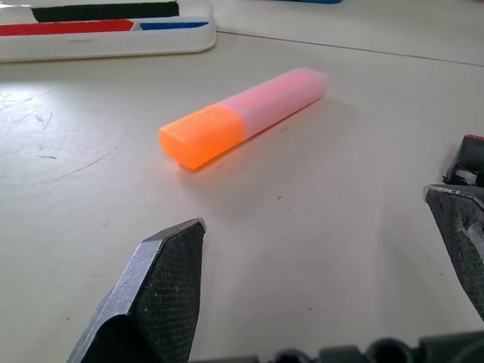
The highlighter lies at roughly 15.6 centimetres from the camera.
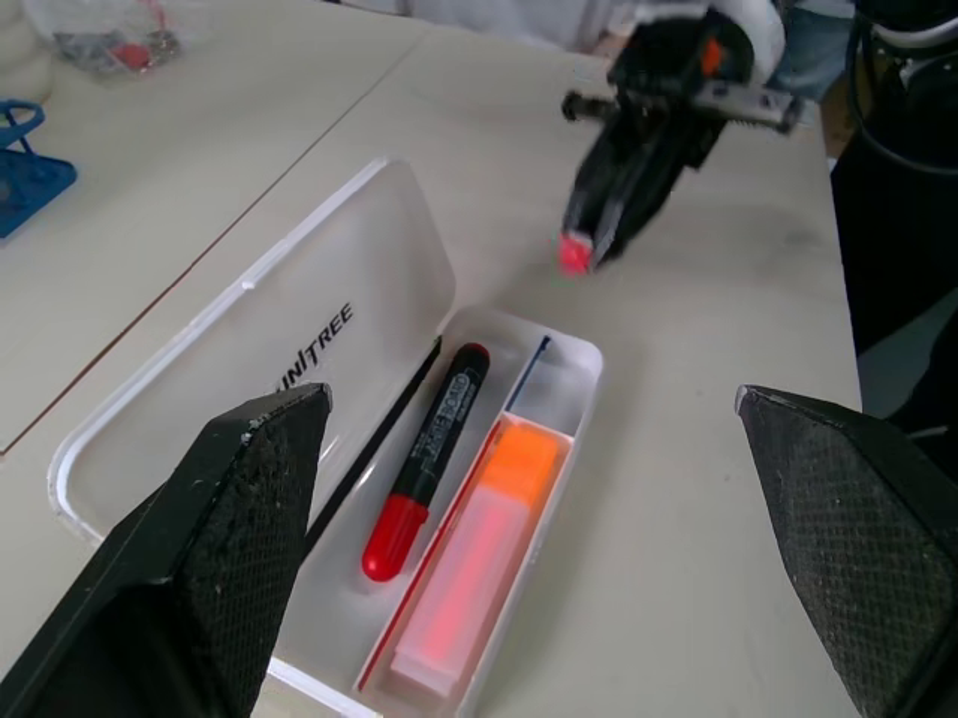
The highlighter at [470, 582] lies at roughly 22.8 centimetres from the camera.
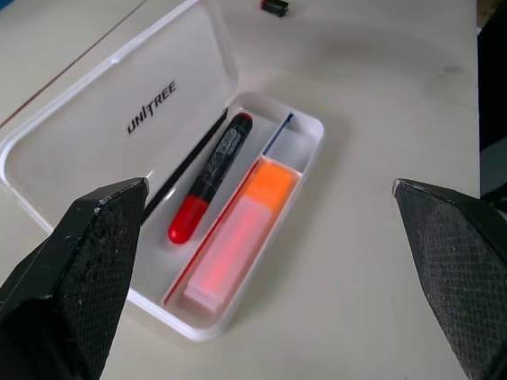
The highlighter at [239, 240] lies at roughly 24.0 centimetres from the camera.
